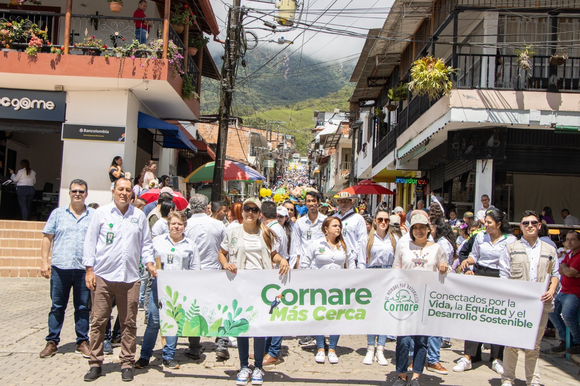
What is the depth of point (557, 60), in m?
11.562
